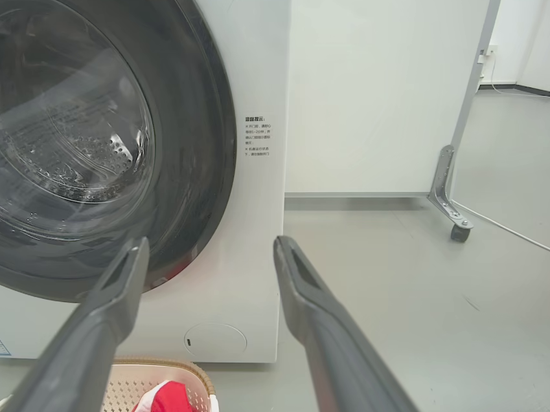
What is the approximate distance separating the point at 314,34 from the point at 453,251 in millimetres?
747

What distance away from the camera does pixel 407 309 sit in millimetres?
803

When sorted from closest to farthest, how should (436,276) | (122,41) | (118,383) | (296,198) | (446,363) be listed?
(122,41) < (118,383) < (446,363) < (436,276) < (296,198)

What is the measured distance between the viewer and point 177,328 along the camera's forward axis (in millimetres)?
528

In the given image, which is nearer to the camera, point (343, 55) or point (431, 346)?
point (431, 346)

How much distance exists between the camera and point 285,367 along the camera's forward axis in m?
0.63

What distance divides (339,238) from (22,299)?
2.926ft

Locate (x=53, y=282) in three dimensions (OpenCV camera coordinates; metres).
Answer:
(-0.327, 0.112, 0.417)

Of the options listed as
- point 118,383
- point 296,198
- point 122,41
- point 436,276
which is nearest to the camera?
point 122,41

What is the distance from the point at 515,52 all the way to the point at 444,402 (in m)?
3.31

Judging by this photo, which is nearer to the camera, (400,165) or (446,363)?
(446,363)

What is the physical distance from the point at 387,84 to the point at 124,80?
84.0cm

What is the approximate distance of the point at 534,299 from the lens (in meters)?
0.85

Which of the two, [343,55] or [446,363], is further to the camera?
[343,55]

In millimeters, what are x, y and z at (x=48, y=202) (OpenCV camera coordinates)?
(-332, -8, 424)

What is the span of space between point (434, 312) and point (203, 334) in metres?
0.56

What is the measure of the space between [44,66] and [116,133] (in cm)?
11.2

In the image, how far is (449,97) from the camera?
3.430 feet

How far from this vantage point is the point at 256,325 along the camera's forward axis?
0.55m

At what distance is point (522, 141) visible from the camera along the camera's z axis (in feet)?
6.58

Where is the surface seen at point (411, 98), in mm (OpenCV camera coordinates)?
(392, -312, 1039)

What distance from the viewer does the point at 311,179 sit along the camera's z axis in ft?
3.79

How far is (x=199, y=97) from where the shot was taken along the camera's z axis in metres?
0.35
